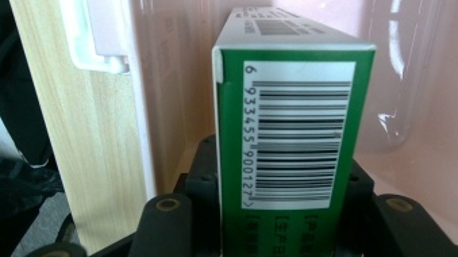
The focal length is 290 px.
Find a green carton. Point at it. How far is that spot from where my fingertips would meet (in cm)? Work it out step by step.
Where the fingertips would meet: at (263, 156), depth ~ 11.2 cm
Green carton: at (285, 145), depth ~ 6.3 cm
Ahead = object depth - fingertip depth = 6.3 - 11.2 = -4.9 cm
Right of the fingertips ~ 0.1 cm
Down from the fingertips ~ -0.5 cm
Distance = sqrt(ahead**2 + right**2 + down**2) = sqrt((-4.9)**2 + 0.1**2 + (-0.5)**2) = 4.9 cm
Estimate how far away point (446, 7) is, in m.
0.18
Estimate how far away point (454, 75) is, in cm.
18.5
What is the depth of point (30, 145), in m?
0.28
